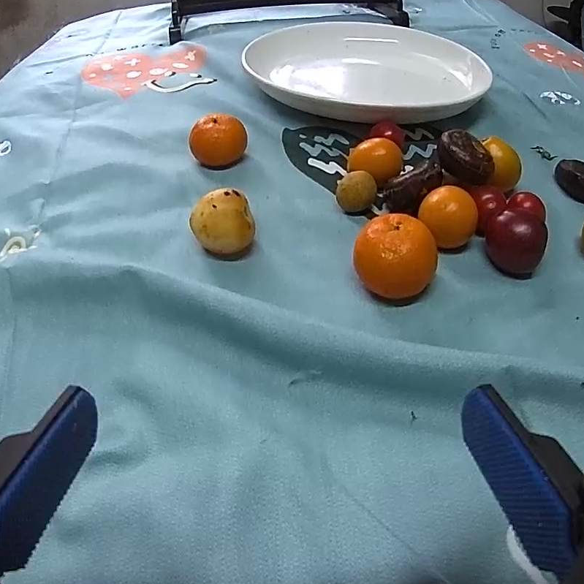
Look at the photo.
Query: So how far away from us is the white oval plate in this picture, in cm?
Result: approximately 45.8 centimeters
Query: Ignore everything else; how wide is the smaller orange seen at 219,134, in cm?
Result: approximately 4.5 centimeters
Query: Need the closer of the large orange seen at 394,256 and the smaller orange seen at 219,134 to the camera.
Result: the large orange
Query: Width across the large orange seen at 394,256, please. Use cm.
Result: approximately 4.5 centimeters
